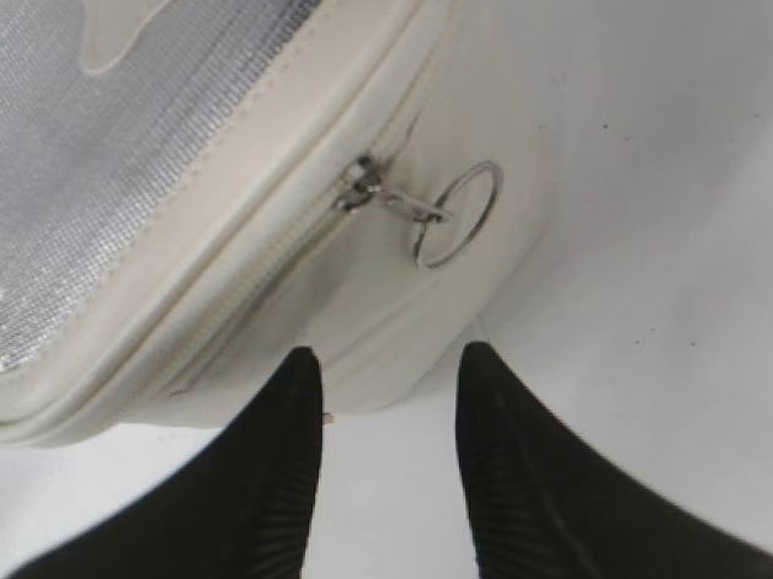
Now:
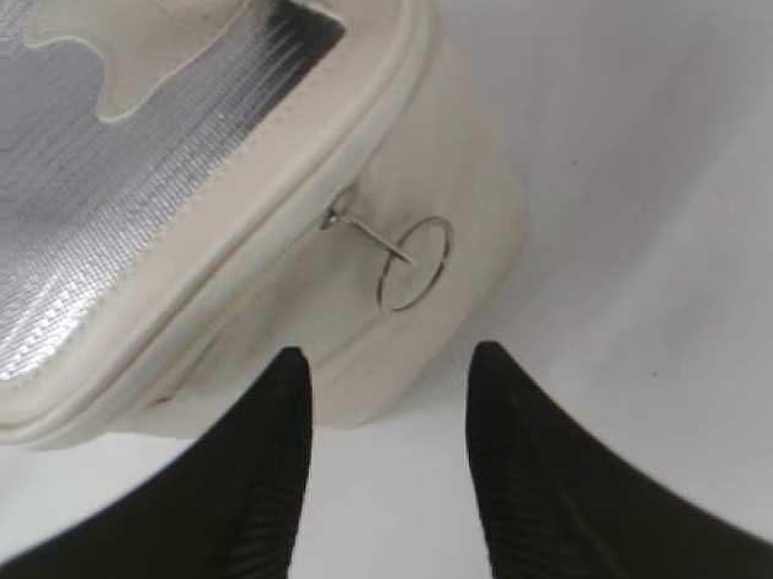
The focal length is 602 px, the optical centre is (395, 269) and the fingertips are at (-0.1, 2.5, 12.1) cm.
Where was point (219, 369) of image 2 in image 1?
[244, 358]
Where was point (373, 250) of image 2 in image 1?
[409, 217]
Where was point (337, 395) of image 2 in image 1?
[365, 381]
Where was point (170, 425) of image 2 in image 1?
[188, 417]
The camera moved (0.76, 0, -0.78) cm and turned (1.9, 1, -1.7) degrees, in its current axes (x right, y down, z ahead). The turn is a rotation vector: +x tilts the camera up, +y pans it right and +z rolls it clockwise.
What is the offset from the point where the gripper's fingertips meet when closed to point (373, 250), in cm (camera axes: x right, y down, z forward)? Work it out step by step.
Same point in image 1: (409, 217)
Lens distortion: small
Without the rotation = (409, 217) rotated by (-1.9, -1, 1.7) degrees = (400, 237)
Shift in x = 400 - 373 = 27 px
Pixels from centre = 400 - 395 = 5 px
Depth = (focal length * move right - pixels from centre * move ahead) / shift = (602 * 0.76 - 5 * (-0.78)) / 27 = (457.52 - (-3.9)) / 27 = 461.42 / 27 = 17.1 cm
Right of the camera = (x - centre x) * depth / focal length = (373 - 395) * 17.1 / 602 = -0.6 cm
Down from the camera = (y - centre y) * depth / focal length = (250 - 269) * 17.1 / 602 = -0.5 cm
Offset = (right, down, depth) - fingertips = (-0.6, -0.5, 17.1) - (-0.1, 2.5, 12.1) = (-0.5, -3.0, 5.0) cm
Between the fingers? no
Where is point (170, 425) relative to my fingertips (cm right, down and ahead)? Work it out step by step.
Same point in image 1: (188, 417)
Lens distortion: small
Without the rotation = (188, 417) rotated by (-1.9, -1, 1.7) degrees = (170, 433)
Shift in y = 433 - 425 = 8 px, too small to triangulate
Depth ~ 15.2 cm
Right of the camera = (x - centre x) * depth / focal length = (170 - 395) * 15.2 / 602 = -5.7 cm
Down from the camera = (y - centre y) * depth / focal length = (425 - 269) * 15.2 / 602 = 3.9 cm
Offset = (right, down, depth) - fingertips = (-5.7, 3.9, 15.2) - (-0.1, 2.5, 12.1) = (-5.6, 1.4, 3.1) cm
Between the fingers? no
